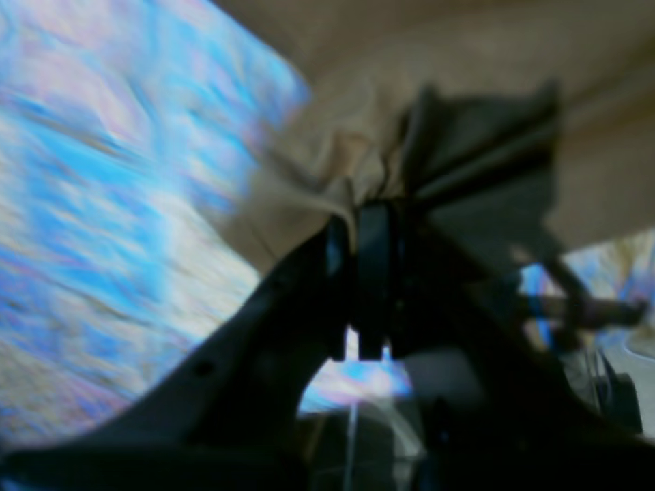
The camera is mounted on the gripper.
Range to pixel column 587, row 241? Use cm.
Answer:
About 13.5 centimetres
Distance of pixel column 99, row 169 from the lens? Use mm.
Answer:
About 204 millimetres
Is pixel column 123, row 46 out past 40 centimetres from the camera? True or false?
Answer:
False
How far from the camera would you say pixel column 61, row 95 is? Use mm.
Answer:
About 192 millimetres
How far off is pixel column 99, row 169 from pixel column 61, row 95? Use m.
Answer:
About 0.037 metres
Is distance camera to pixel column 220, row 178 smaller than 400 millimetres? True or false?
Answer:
True
